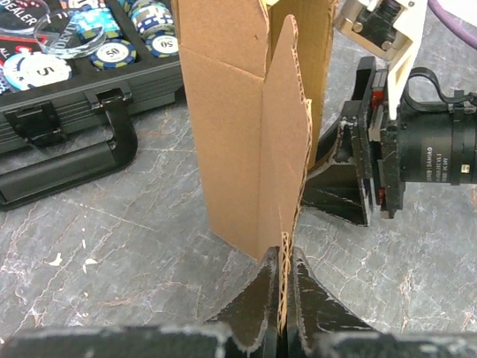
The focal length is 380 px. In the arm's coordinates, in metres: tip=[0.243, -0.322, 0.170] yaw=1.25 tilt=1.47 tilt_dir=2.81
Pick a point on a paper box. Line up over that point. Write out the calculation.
Paper box: at (254, 44)
Spot straight below the gripper: (262, 352)
Gap right in the picture: about -0.018 m
Gap up in the picture: about 0.078 m
Picture right, in the arm's axes = (cos(yaw), sin(yaw)) = (cos(1.25), sin(1.25)) = (0.315, 0.949)
Picture up, in the arm's axes = (-sin(yaw), cos(yaw)) = (-0.949, 0.315)
Move = gap right * picture right + gap up * picture up = -0.018 * (0.315, 0.949) + 0.078 * (-0.949, 0.315) = (-0.080, 0.007) m
Goal = tip + move = (0.243, -0.322) + (-0.080, 0.007) = (0.163, -0.315) m
Length of the move = sqrt((-0.080)^2 + 0.007^2) = 0.080 m
Lined up before the move (within 0.02 m)? 0.080 >= 0.02, so no
